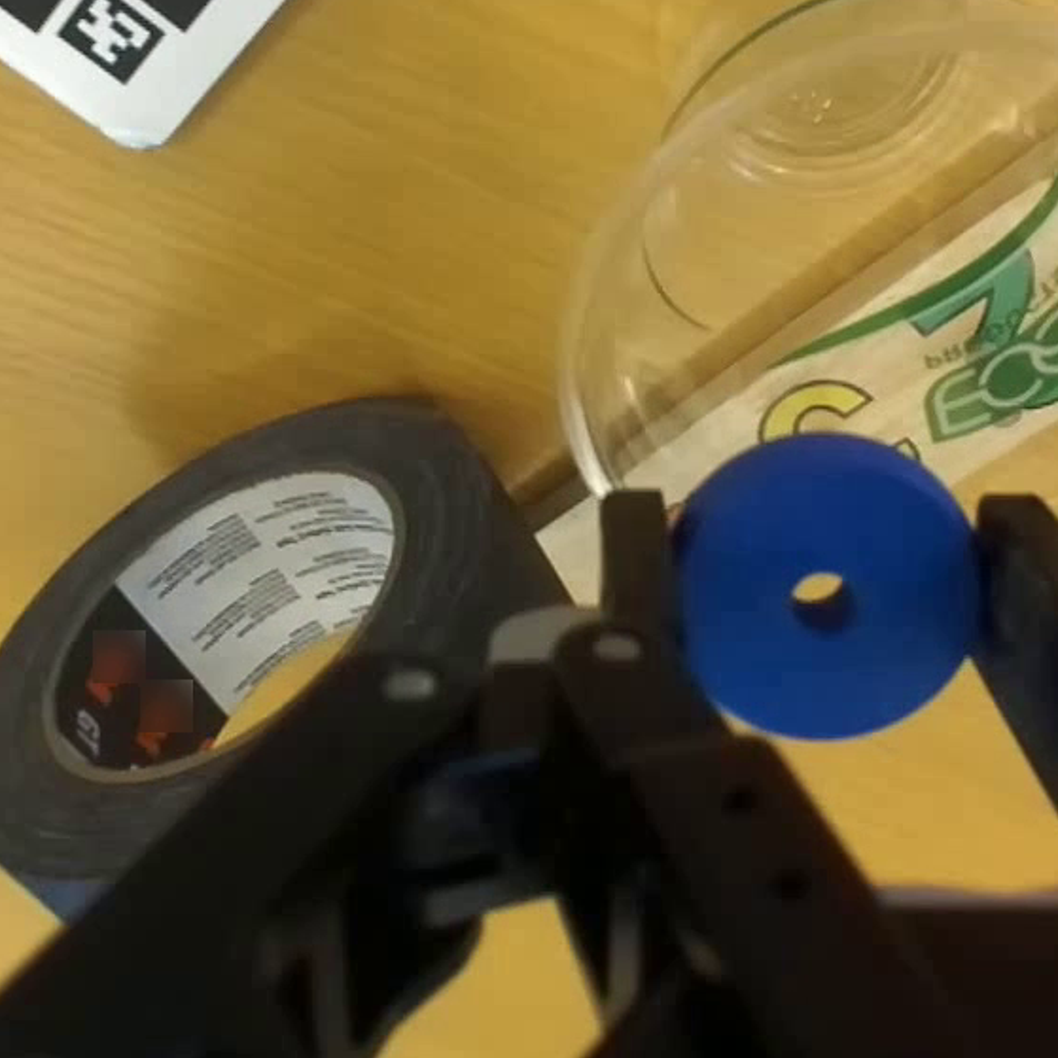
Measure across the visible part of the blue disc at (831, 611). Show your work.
Real size ≈ 3.6 cm
Endpoints: (810, 433), (846, 738)
Apparent size = √((846 - 810)² + (738 - 433)²) = 307 px
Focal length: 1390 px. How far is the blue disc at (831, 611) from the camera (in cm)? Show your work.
Depth = focal length × real size / apparent size = 1390 × 3.6 / 307 = 16.3 cm
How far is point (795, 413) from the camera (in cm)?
31.0
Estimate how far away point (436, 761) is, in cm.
11.2
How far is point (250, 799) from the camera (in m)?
0.103
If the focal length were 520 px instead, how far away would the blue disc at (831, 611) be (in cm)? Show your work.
Depth = focal length × real size / apparent size = 520 × 3.6 / 307 = 6.1 cm
